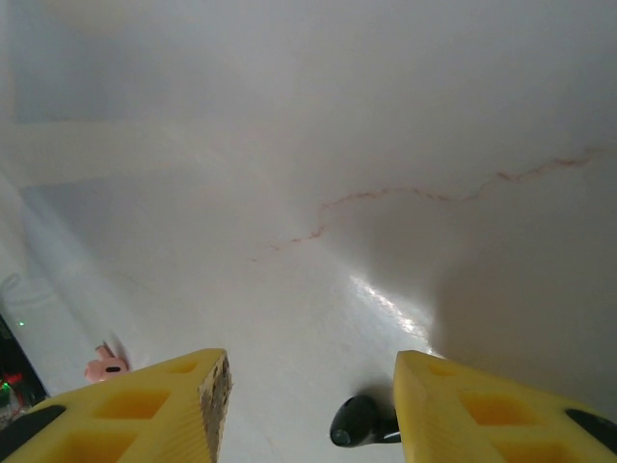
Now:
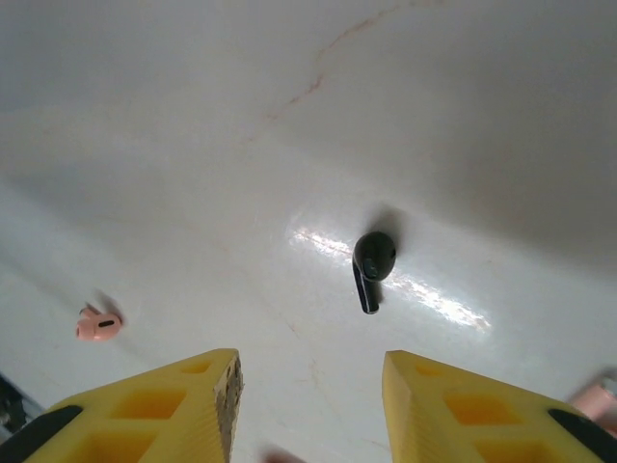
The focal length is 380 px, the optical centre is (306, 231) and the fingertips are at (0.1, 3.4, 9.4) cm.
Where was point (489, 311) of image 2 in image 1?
out of view
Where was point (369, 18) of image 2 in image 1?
[372, 191]
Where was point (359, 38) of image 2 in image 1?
[360, 205]
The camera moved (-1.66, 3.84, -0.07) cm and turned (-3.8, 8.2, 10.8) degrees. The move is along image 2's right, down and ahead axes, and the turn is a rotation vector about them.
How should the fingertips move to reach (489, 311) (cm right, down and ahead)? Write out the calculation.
Match in image 1: out of view, so can't triangulate
Depth ≈ 11.9 cm
Right of the camera = (x - centre x) × depth / focal length = (489 - 306) × 11.9 / 380 = 5.7 cm
Down from the camera = (y - centre y) × depth / focal length = (311 - 231) × 11.9 / 380 = 2.5 cm
Offset = (right, down, depth) - fingertips = (5.7, 2.5, 11.9) - (0.1, 3.4, 9.4) = (5.6, -0.9, 2.5) cm
Would closing now pinch that exact spot? no
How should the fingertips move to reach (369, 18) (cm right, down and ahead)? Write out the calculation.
Match in image 1: (372, 191)
Lens distortion: small
Corrected for the turn = (372, 191) rotated by (3.8, -8.2, -10.8) degrees = (307, 160)
Disparity in y = 160 - 18 = 142 px
Pixels from centre = 160 - 231 = -71 px
Depth = (focal length × move down - pixels from centre × move ahead) / disparity = (380 × 3.84 - (-71) × (-0.07)) / 142 = (1459.2 - 4.97) / 142 = 1454.23 / 142 = 10.2 cm
Right of the camera = (x - centre x) × depth / focal length = (369 - 306) × 10.2 / 380 = 1.7 cm
Down from the camera = (y - centre y) × depth / focal length = (18 - 231) × 10.2 / 380 = -5.7 cm
Offset = (right, down, depth) - fingertips = (1.7, -5.7, 10.2) - (0.1, 3.4, 9.4) = (1.6, -9.1, 0.8) cm
Would closing now pinch that exact spot? no
